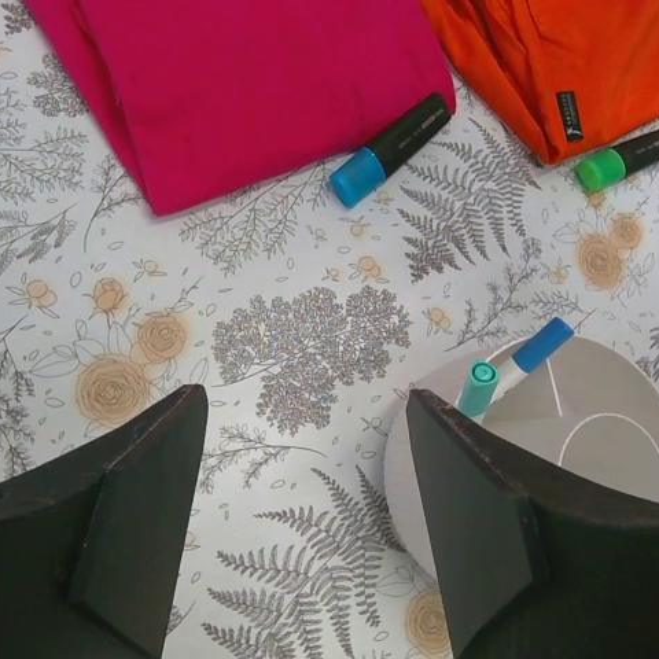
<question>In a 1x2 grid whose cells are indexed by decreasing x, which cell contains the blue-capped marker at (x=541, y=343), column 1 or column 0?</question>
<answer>Column 0.</answer>
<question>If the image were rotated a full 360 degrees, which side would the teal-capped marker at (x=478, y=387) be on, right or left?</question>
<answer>Right.</answer>
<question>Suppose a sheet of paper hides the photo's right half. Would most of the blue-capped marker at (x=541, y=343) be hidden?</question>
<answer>Yes.</answer>
